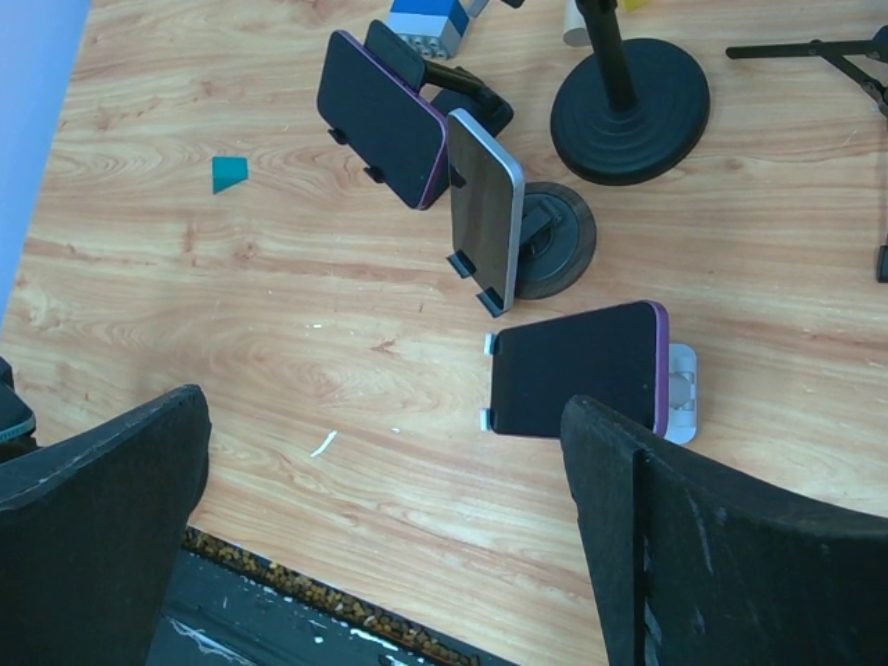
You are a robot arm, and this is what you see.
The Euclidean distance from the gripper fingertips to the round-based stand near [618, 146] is 35.8cm.
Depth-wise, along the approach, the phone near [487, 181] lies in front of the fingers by 21.3cm.
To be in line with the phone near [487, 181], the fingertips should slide 5.4cm right.
